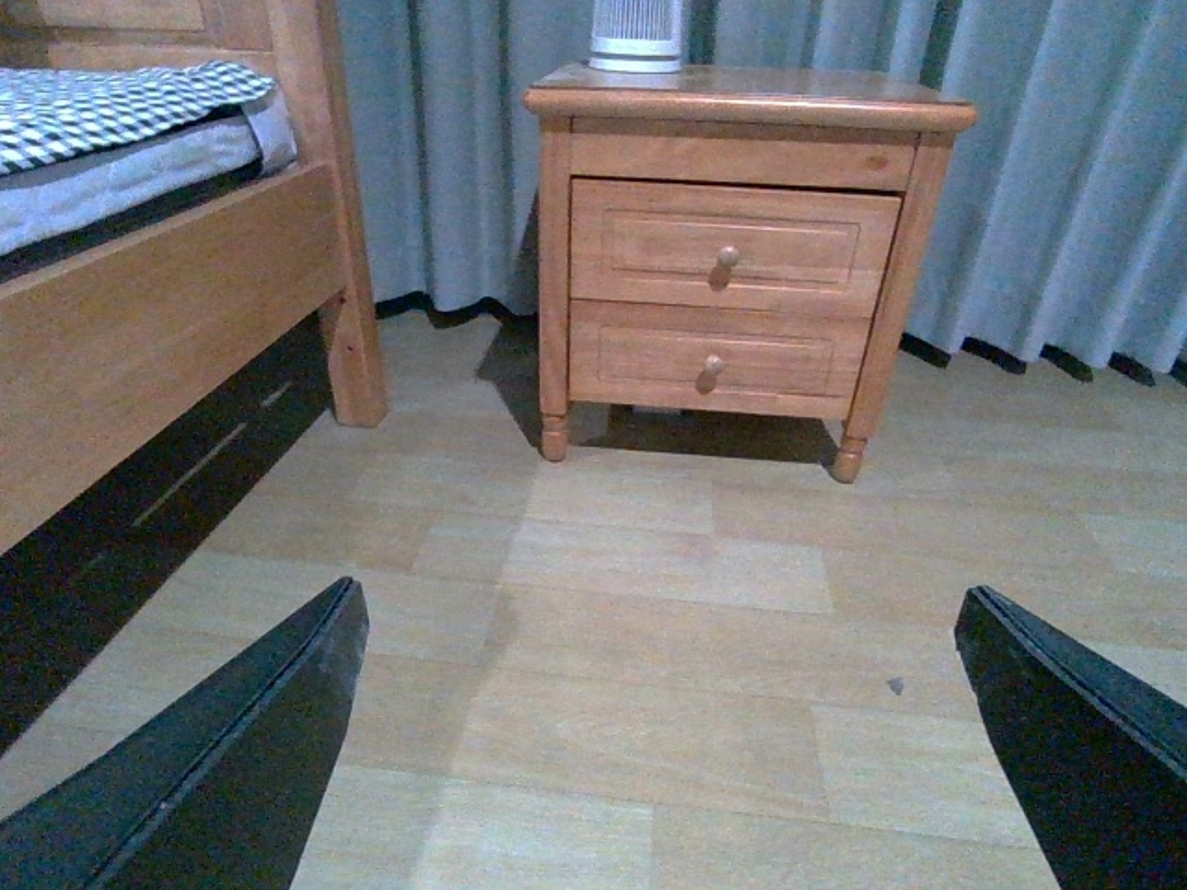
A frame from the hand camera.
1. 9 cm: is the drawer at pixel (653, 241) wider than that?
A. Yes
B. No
A
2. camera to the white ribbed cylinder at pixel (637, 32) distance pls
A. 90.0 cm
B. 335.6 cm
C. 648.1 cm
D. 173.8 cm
A
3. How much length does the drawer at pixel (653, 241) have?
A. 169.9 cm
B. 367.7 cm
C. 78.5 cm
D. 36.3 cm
D
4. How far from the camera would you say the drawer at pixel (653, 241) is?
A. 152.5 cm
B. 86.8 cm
B
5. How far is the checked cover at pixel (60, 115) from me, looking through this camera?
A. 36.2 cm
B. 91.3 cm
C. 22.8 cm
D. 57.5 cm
D
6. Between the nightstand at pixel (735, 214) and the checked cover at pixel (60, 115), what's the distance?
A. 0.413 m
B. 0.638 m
B
